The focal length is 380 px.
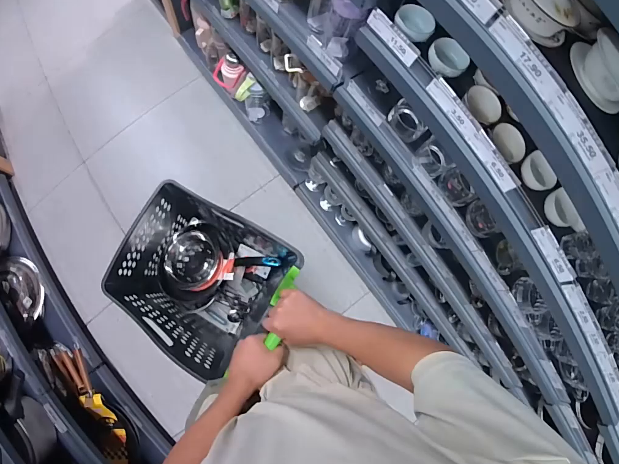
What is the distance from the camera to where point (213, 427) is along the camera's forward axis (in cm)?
46.9

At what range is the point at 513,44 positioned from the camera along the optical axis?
12.57 inches

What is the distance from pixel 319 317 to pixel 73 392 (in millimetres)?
1138

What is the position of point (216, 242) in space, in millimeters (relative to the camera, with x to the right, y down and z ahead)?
(-312, 36, 1239)

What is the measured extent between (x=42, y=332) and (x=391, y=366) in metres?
1.423

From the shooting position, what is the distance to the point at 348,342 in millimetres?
535

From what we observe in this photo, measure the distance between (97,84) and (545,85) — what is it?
1810mm

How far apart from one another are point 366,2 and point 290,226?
1.144 metres

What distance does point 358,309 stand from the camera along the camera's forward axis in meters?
1.582

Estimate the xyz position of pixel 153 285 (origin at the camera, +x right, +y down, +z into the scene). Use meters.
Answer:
(-0.562, 0.189, 1.258)

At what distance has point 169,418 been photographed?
1.356m

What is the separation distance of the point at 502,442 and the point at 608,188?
0.292 metres

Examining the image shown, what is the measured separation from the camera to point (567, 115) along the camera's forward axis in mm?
315

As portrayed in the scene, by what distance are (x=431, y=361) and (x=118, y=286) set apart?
35.26 inches

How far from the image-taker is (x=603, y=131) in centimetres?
35.9

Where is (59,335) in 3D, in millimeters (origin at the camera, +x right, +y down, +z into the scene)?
(-991, 404, 1203)

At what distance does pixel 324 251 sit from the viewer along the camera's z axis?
1.565 metres

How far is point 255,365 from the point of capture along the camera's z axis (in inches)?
22.60
